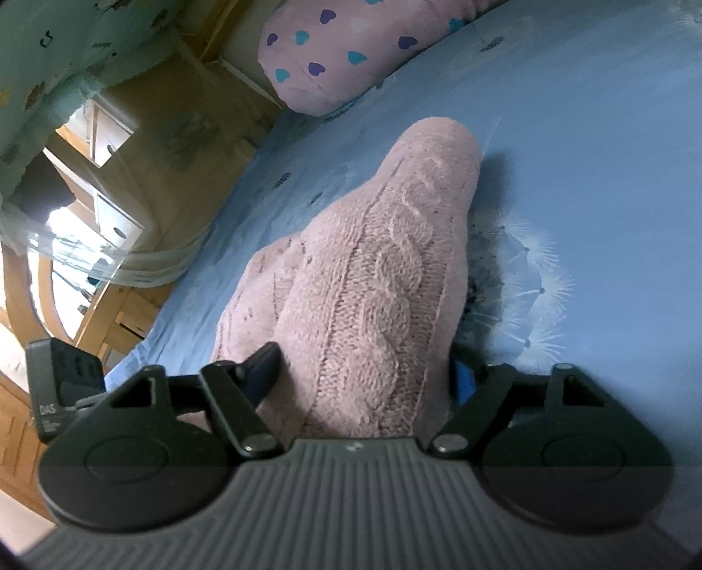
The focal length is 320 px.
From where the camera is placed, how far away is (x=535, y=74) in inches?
9.22

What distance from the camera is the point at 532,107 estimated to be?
209mm

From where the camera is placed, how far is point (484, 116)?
0.848ft

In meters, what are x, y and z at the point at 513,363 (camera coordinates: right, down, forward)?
(0.064, 0.038, 0.118)

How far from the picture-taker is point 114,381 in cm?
74.1

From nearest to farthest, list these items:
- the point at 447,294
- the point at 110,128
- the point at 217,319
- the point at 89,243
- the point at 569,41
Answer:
1. the point at 447,294
2. the point at 569,41
3. the point at 217,319
4. the point at 89,243
5. the point at 110,128

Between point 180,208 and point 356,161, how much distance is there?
894 mm

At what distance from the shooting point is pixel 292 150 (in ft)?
3.353

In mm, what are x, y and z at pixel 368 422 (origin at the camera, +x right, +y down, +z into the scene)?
(4, 46, 90)

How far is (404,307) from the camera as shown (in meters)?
0.109

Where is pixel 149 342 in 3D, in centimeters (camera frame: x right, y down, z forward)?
(-64.9, 23.2, 86.1)

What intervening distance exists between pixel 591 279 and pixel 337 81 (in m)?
0.767

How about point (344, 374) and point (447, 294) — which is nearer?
point (344, 374)

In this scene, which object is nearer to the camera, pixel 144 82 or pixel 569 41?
pixel 569 41

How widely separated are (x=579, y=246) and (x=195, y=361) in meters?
0.547

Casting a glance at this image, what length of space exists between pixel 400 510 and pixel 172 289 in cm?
116.0

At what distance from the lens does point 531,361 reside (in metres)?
0.112

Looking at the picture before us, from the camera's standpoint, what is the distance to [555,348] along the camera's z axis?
0.351 feet

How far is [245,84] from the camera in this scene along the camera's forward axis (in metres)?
1.373

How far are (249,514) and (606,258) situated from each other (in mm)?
147

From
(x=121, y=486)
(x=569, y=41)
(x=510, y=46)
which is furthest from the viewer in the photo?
(x=510, y=46)

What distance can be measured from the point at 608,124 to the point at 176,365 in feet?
2.423

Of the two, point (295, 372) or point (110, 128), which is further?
point (110, 128)
